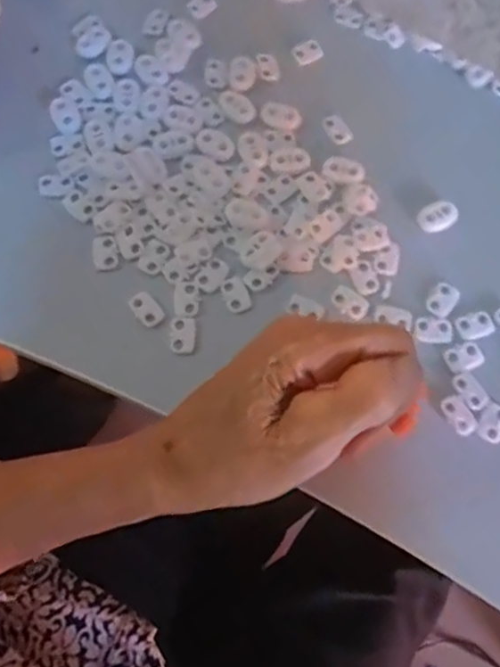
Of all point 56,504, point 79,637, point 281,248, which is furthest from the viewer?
point 79,637

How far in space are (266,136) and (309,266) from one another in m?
0.078

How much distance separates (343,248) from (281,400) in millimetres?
119

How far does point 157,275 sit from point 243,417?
111 millimetres

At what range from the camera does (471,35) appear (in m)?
0.357

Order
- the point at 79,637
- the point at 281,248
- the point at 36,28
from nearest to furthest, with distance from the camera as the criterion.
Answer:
the point at 281,248 < the point at 36,28 < the point at 79,637

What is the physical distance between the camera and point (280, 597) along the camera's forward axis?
0.445 meters

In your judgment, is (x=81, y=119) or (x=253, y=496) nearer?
(x=253, y=496)

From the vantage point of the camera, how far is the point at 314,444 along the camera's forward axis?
0.744 feet

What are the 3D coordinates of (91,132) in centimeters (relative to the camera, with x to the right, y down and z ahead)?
(-8.7, -11.0, 33.4)

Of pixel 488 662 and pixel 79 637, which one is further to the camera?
pixel 488 662

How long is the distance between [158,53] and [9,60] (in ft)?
0.271

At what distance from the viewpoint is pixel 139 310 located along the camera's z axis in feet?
1.011

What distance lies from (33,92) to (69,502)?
22.1 centimetres

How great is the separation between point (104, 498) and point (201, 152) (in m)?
0.186

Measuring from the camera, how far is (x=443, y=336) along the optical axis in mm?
313

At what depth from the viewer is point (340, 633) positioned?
17.54 inches

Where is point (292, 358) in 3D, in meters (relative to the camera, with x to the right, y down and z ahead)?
(0.016, 0.009, 0.236)

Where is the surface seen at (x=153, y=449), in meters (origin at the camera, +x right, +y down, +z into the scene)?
(-0.038, 0.045, 0.248)

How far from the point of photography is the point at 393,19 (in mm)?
363

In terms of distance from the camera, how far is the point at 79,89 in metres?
0.341

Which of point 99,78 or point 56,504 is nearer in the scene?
point 56,504

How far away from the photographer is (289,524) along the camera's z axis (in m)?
0.458
